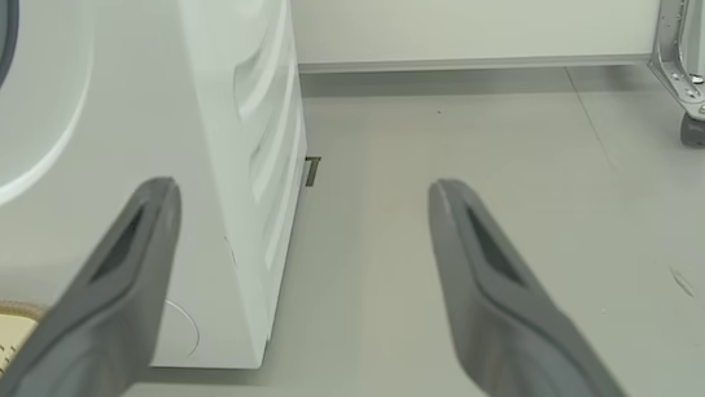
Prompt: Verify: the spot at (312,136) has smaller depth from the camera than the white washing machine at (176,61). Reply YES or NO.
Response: NO

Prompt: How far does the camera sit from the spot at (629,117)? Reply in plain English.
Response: Seen from the camera, the spot at (629,117) lies at a depth of 43.9 inches.

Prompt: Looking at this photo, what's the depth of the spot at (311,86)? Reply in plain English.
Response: The camera sees the spot at (311,86) at a depth of 51.2 inches.

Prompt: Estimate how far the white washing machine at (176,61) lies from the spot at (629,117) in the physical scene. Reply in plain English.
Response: The distance separating the spot at (629,117) and the white washing machine at (176,61) is roughly 34.7 inches.

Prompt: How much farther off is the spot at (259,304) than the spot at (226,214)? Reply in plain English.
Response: The difference in camera distance, the spot at (259,304) minus the spot at (226,214), is 4.6 inches.

